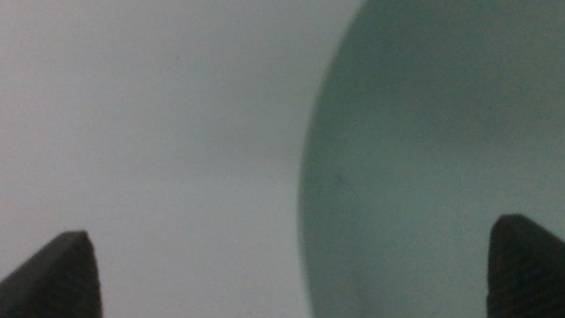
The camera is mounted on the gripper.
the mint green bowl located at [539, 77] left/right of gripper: right
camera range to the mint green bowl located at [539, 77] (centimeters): 18
